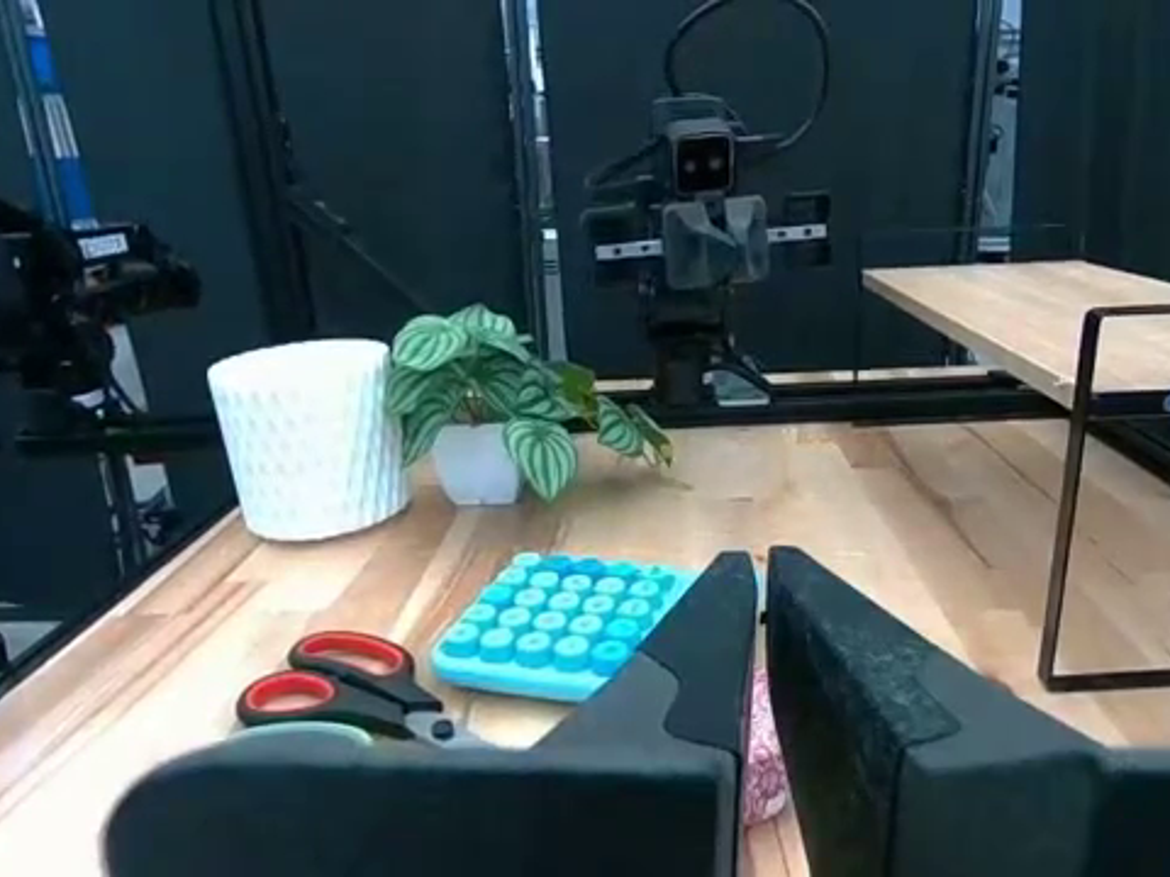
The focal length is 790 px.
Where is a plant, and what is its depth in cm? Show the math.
Position in the image: (466, 376)
Edge pixels: (391, 372), (666, 439)
Size in pixels = √((666 - 391)² + (439 - 372)²) = 283 px
Physical size ≈ 21.0 cm
Depth = focal length × physical size / size in pixels = 790 × 21.0 / 283 = 58.6 cm
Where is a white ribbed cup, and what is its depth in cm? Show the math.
Position in the image: (310, 429)
Edge pixels: (228, 454), (396, 426)
Size in pixels = √((396 - 228)² + (454 - 426)²) = 170 px
Physical size ≈ 11.2 cm
Depth = focal length × physical size / size in pixels = 790 × 11.2 / 170 = 52.0 cm
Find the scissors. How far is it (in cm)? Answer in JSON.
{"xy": [330, 690], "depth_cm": 38.2}
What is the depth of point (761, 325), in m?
1.550
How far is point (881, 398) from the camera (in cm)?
77.4
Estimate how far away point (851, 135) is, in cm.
145.1
